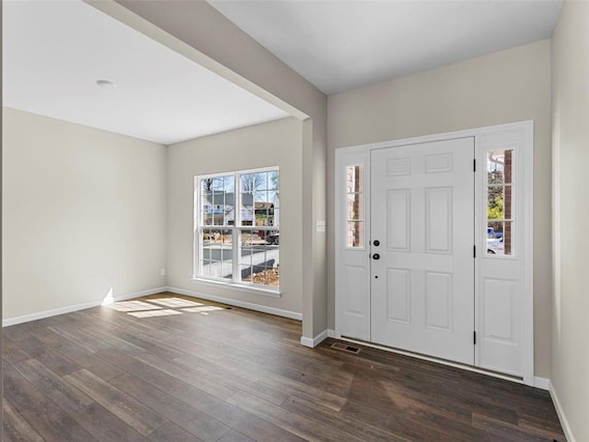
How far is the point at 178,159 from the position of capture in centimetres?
546

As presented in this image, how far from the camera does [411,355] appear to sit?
3.02 metres

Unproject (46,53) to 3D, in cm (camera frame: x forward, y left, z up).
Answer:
(248, 209, 141)

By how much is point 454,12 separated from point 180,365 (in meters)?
3.55

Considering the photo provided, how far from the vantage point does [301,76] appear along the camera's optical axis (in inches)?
120

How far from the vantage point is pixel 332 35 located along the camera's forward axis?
7.94ft

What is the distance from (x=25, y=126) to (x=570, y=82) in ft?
18.1

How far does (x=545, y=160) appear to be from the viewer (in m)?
2.50

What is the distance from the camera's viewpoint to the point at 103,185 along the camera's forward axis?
467 centimetres

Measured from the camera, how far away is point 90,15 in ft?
6.74

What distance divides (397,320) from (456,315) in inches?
20.9

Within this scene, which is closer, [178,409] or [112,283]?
[178,409]

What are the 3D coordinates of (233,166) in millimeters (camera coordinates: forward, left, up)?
(4752, 957, 850)

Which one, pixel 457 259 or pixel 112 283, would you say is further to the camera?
pixel 112 283

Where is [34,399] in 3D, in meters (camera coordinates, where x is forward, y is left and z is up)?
(2.19, 1.93, -1.33)

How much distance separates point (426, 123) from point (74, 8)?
116 inches

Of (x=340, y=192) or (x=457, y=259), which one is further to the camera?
(x=340, y=192)

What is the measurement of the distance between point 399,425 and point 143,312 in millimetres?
3631

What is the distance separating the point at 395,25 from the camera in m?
2.30

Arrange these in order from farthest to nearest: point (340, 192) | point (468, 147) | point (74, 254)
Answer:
1. point (74, 254)
2. point (340, 192)
3. point (468, 147)

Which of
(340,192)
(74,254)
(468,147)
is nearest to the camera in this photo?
(468,147)

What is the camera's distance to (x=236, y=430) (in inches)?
76.0

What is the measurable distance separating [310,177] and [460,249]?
1569 millimetres
